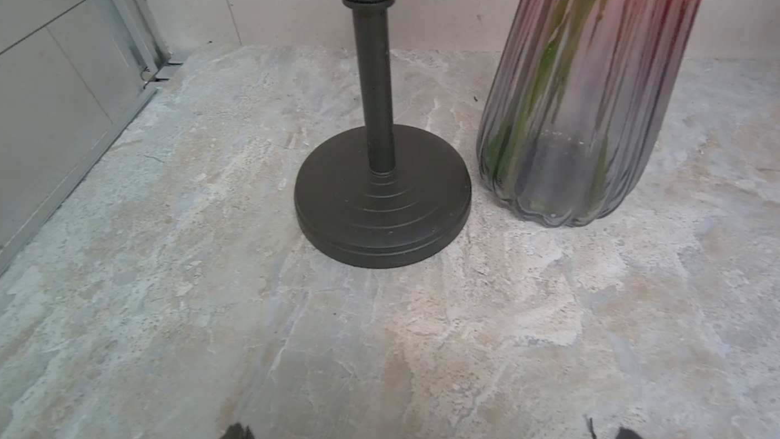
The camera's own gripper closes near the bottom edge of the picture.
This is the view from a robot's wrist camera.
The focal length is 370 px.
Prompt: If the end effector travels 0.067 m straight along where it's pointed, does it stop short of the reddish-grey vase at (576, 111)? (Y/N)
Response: Y

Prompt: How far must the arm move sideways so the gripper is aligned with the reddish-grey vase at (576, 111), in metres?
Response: 0.070 m right, roughly.

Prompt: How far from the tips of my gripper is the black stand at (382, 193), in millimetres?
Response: Around 151 mm, I'd say.

